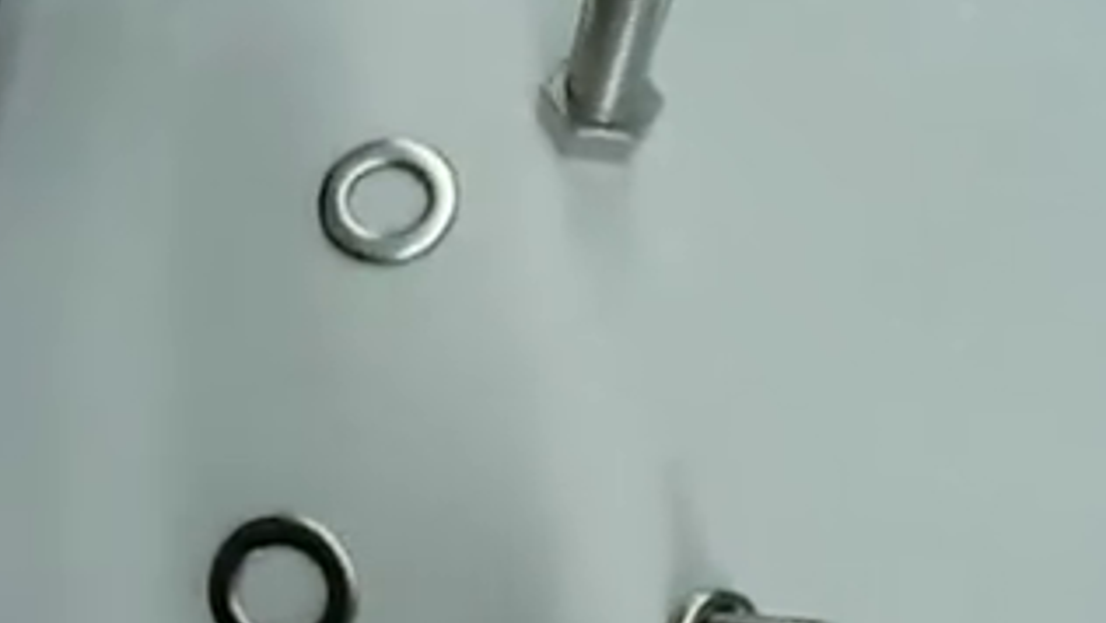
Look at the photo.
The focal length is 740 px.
Rotate this picture by 180°. Which side is the large bolt at pixel (596, 103) on relative to the small washer at pixel (411, 155), left or right? left
Sweeping your eyes across the image from right to left, which do you reach first, the large bolt at pixel (596, 103) or the small washer at pixel (411, 155)? the large bolt
